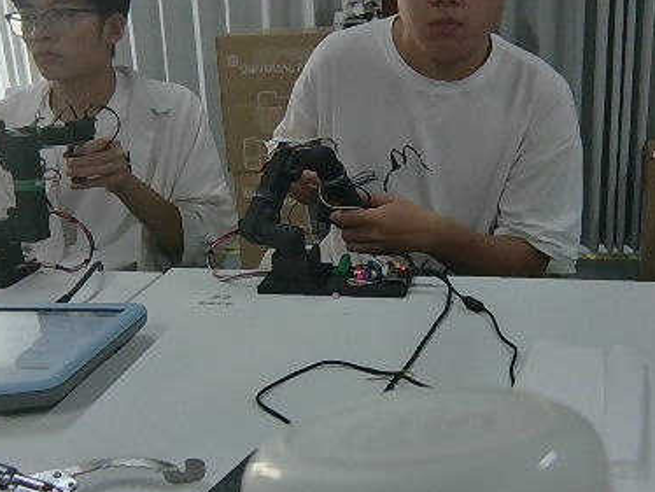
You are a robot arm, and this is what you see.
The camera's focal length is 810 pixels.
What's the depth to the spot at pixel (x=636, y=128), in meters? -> 3.13 m
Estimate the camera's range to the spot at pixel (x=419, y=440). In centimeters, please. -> 12 cm
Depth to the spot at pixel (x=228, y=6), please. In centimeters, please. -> 328 cm
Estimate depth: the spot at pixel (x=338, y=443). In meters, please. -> 0.13 m
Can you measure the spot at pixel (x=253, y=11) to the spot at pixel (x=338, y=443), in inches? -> 130 in
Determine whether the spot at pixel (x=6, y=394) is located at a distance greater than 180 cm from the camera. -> No
